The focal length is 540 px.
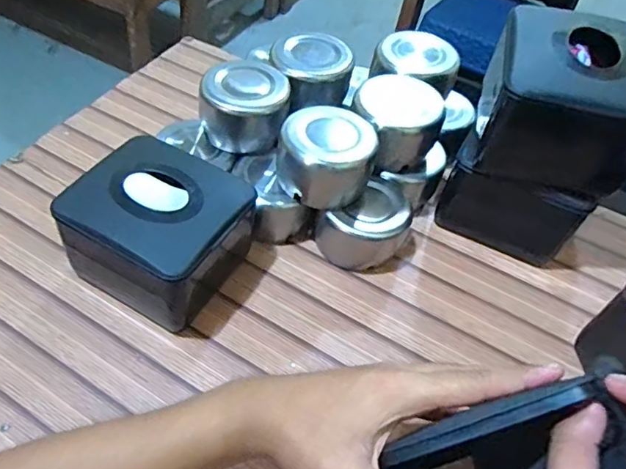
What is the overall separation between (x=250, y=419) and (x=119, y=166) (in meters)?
0.230

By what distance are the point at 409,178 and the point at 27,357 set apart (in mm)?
370

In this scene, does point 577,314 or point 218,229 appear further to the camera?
point 577,314

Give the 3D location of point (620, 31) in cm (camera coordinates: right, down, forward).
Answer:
(23.6, -15.6, 46.8)

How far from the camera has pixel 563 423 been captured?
28.5cm

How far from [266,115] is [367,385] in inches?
10.89

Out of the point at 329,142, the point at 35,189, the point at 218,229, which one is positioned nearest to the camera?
the point at 218,229

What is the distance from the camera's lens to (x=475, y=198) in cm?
58.3

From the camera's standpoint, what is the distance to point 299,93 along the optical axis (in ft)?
1.761

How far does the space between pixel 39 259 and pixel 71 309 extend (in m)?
0.062

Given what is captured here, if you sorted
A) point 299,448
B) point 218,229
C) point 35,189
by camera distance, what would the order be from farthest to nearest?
point 35,189, point 218,229, point 299,448

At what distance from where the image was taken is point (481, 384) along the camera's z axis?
297 millimetres

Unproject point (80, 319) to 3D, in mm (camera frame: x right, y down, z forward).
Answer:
(-194, 71, 423)

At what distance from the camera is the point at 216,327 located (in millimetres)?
435

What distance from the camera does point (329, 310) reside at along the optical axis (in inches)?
18.50

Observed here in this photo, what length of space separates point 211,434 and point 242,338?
0.143m

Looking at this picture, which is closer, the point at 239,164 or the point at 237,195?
the point at 237,195

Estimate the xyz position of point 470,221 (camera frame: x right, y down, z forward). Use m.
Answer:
(0.160, -0.011, 0.590)

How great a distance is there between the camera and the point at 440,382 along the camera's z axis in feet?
0.981

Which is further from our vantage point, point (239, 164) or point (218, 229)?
point (239, 164)

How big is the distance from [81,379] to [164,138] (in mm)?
240

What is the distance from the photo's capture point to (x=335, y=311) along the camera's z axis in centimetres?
47.0

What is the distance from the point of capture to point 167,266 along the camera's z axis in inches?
14.64
